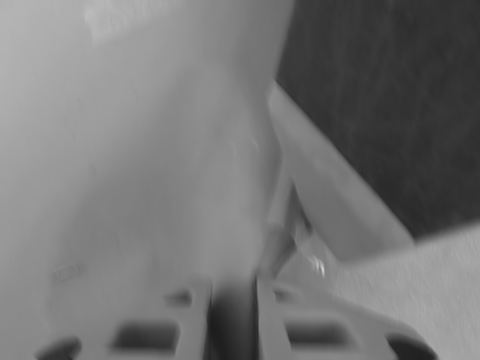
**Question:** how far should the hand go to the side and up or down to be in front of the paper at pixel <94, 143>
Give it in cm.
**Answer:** 5.0 cm to the left and 1.2 cm up

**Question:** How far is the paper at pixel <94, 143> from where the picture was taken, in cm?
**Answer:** 14.1 cm

